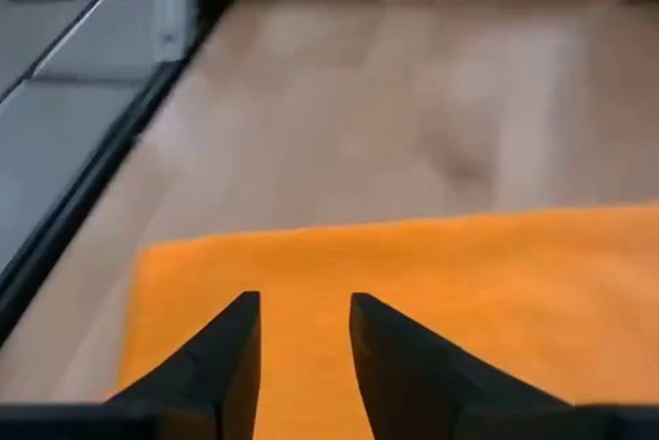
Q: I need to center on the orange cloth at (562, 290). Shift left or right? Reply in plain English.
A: To bring the tool in line with the orange cloth at (562, 290), nudge it right.
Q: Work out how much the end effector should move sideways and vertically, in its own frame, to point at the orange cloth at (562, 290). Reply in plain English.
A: To line the gripper up with the orange cloth at (562, 290) in its own frame, it should move 0.115 m to the right and 0.030 m down.
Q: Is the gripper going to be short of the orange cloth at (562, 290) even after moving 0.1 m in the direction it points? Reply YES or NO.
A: NO.
